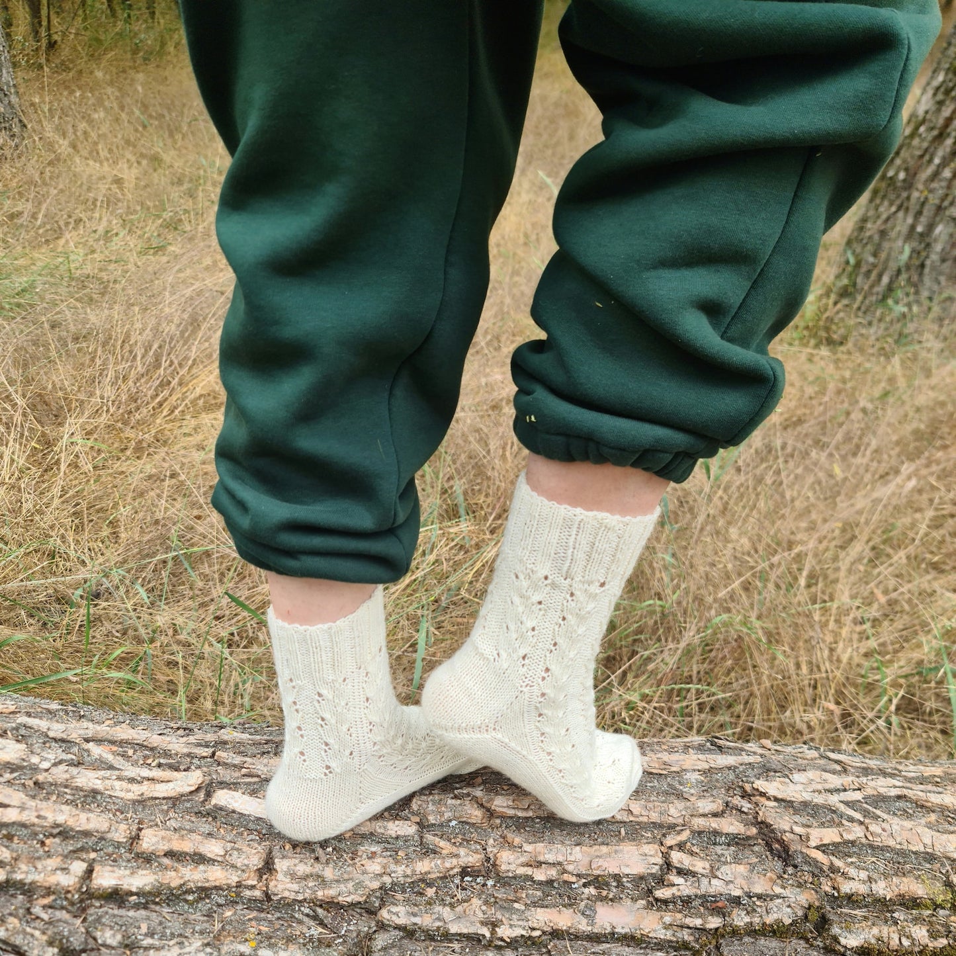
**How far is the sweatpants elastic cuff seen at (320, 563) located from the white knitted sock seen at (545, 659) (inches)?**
~6.3 inches

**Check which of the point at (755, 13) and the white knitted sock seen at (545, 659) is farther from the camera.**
the white knitted sock seen at (545, 659)

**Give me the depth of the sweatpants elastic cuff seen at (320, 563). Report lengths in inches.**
~24.2 inches

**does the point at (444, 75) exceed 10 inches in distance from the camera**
yes

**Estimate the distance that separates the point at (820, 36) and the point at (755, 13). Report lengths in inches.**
~1.3 inches

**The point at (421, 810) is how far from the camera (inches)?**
~30.5 inches

